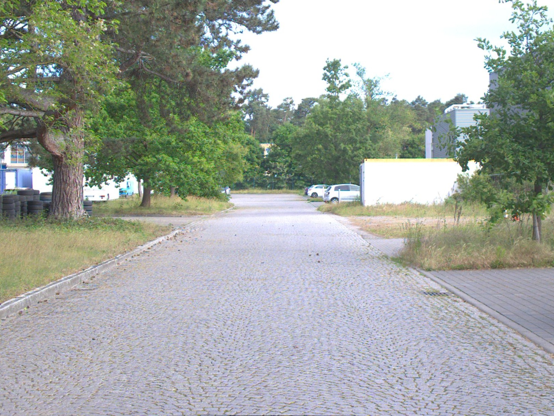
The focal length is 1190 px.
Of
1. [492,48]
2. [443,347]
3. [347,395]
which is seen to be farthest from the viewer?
[492,48]

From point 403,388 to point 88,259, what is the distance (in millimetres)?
14041

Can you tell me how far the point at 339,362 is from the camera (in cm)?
1046

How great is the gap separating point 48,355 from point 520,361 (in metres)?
4.37

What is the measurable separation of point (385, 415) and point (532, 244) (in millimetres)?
15111

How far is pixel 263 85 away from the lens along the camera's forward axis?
40.9 metres

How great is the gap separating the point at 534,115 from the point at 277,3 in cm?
1653

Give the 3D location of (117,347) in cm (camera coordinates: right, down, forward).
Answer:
(-154, 134, 1147)

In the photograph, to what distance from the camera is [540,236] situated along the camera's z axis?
79.9ft

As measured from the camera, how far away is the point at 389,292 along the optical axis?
17903mm

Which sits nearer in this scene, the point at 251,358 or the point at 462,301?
the point at 251,358

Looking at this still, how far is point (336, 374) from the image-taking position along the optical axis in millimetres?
9739

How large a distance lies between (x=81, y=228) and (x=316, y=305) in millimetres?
15064

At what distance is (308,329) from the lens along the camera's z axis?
12.9 metres

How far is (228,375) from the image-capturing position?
31.6 ft

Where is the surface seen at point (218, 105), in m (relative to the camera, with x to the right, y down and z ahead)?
(-1.95, -3.39, 39.44)

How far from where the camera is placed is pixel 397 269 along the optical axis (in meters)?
22.9

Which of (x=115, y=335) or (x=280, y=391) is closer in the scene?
(x=280, y=391)

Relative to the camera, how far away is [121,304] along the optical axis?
51.9 feet

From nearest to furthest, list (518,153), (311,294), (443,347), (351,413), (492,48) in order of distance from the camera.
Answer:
(351,413) < (443,347) < (311,294) < (518,153) < (492,48)

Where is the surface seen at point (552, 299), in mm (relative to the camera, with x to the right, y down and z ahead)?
(3905, 1288, 16909)

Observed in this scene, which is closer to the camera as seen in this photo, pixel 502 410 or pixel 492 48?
pixel 502 410

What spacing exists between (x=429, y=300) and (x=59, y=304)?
518 cm
